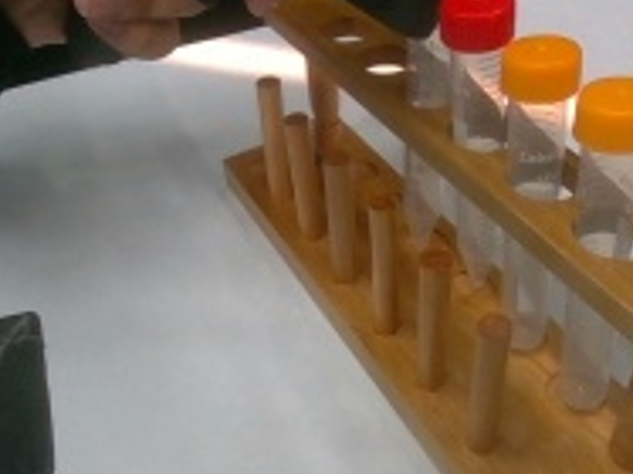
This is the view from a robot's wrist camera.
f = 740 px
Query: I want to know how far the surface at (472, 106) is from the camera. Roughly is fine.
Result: roughly 23 centimeters
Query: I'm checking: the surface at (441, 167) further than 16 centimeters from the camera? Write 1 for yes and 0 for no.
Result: 1
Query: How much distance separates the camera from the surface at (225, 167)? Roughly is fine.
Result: roughly 37 centimeters
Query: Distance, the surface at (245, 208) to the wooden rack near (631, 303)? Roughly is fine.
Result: roughly 21 centimeters
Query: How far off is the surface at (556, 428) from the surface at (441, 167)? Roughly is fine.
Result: roughly 9 centimeters
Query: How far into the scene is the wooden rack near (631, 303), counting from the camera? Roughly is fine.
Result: roughly 18 centimeters
